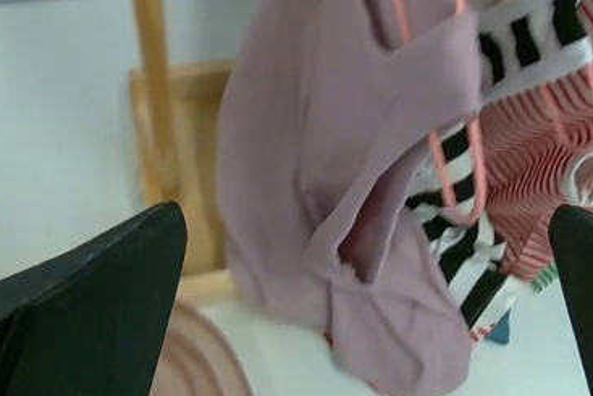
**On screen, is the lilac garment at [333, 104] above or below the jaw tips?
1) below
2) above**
2

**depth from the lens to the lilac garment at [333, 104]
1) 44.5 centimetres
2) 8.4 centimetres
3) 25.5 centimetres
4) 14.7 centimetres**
1

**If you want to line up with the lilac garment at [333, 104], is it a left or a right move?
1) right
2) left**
2

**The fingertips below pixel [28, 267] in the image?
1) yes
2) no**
2

